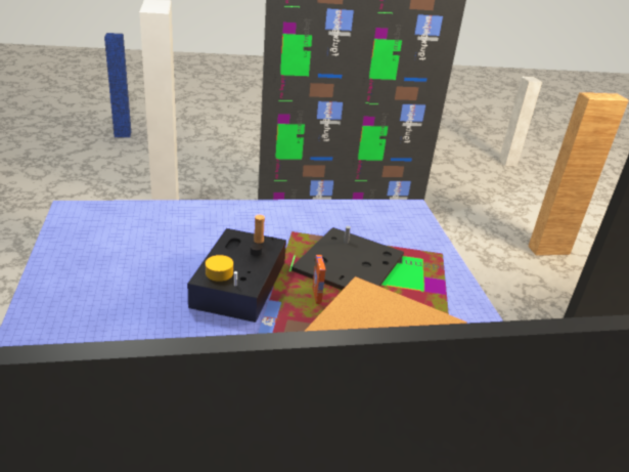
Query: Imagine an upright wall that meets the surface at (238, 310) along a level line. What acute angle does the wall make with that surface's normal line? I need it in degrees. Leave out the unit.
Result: 90
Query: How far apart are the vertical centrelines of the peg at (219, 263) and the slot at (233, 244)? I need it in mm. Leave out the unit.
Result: 101
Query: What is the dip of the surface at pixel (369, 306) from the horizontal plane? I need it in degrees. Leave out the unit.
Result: 0
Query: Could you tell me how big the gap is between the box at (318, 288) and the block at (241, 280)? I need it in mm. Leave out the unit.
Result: 75
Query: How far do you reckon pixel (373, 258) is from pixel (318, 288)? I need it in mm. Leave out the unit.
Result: 198
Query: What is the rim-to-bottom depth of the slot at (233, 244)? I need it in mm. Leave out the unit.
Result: 7
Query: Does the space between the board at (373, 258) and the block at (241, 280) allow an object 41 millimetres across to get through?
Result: nope
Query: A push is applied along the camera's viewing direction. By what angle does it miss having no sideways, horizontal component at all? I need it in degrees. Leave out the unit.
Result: 58
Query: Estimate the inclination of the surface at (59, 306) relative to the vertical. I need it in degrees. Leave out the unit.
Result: 90
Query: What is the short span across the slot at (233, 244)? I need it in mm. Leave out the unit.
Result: 24
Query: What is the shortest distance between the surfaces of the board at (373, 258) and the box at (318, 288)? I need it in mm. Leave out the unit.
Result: 21
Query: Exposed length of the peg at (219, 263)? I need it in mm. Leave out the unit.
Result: 22
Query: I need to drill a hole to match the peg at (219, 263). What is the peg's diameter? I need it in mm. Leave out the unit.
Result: 50
